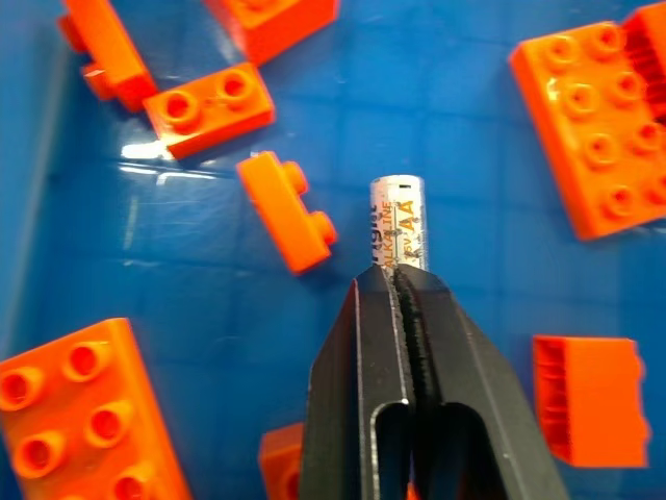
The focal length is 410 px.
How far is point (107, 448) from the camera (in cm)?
9.1
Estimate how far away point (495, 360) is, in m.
0.07
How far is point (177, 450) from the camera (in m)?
0.10
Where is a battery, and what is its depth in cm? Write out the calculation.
Pixel: (399, 226)
Endpoints: (372, 223), (424, 221)
Apparent span = √((424 − 372)² + (223 − 221)²) = 52 px
Real span ≈ 1.3 cm
Depth = focal length × real span ÷ apparent span = 410 × 1.3 ÷ 52 = 10.2 cm
